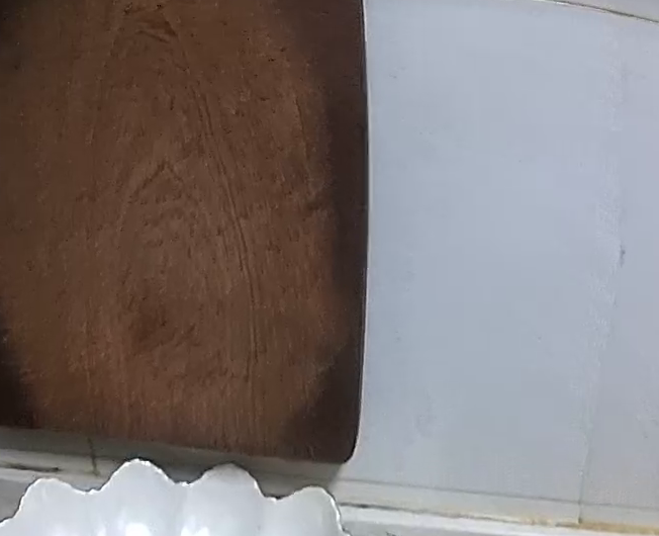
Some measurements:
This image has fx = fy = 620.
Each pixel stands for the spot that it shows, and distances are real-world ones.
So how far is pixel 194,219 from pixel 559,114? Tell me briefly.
I'd say 8.2 inches.
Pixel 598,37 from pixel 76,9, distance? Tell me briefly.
Just about 11.0 inches.
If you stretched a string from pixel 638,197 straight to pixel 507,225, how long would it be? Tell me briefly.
About 3.2 inches.
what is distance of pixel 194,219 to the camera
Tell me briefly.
12.9 inches from the camera.
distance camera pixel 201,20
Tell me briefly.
Around 12.1 inches.
